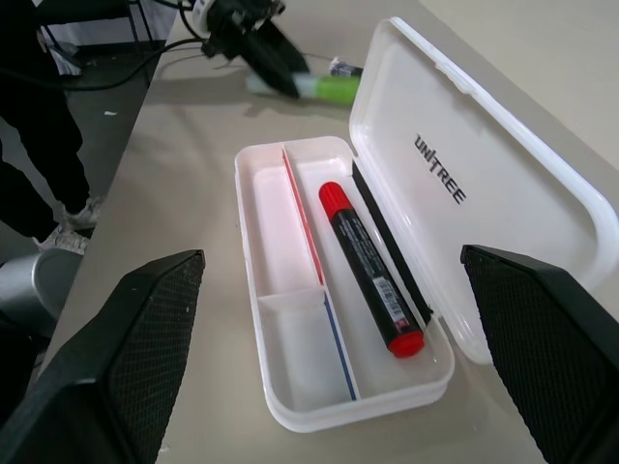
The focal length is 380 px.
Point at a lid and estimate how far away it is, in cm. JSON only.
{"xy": [455, 169], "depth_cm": 16.0}
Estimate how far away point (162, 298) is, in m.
0.073
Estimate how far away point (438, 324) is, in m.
0.166
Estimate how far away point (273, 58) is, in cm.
29.7
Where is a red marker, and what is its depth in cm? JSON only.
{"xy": [402, 335], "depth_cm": 15.8}
